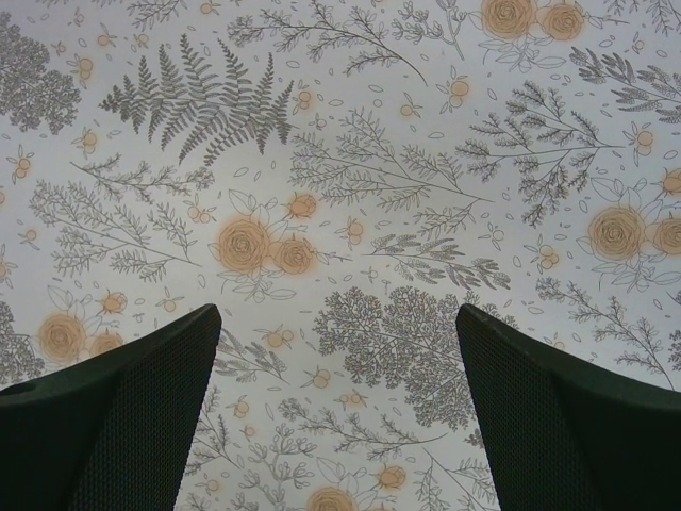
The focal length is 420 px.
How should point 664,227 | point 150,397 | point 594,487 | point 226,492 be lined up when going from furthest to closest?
point 226,492 → point 664,227 → point 150,397 → point 594,487

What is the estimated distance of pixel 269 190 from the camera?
0.324 meters

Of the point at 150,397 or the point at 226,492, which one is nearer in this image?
the point at 150,397

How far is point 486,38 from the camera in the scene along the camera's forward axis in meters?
0.308

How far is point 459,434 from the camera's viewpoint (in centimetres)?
31.7

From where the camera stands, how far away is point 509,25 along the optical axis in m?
0.306

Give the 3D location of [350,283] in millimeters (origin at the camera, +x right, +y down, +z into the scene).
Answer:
(7, 18, 321)

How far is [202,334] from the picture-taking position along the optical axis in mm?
131

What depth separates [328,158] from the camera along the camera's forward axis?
0.320 meters

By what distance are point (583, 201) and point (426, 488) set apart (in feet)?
0.808

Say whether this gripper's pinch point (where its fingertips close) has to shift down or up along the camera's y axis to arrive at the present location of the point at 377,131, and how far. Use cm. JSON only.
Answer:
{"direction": "up", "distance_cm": 11.6}

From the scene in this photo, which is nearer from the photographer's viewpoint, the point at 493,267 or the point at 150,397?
the point at 150,397

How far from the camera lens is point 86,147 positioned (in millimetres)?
335

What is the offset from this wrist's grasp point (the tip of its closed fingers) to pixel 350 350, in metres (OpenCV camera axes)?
(0.009, 0.050, 0.173)

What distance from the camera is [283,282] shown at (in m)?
0.325

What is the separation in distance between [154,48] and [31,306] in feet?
0.765

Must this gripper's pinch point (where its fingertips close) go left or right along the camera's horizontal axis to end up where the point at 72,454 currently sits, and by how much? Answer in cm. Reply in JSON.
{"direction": "left", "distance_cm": 4.3}

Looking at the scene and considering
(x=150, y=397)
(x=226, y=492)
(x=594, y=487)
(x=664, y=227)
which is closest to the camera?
(x=594, y=487)

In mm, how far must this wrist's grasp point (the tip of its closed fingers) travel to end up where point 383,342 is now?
179

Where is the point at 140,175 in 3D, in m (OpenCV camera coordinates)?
(-0.160, -0.068, 0.332)

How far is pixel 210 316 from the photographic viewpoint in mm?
139

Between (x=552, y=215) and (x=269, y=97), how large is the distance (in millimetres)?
232

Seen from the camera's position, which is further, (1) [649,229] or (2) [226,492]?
(2) [226,492]

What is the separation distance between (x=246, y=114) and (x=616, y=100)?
0.904 ft

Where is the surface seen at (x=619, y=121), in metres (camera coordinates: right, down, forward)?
(0.203, -0.101, 0.302)

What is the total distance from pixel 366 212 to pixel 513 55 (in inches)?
6.24

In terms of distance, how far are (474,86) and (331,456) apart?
30.2 centimetres
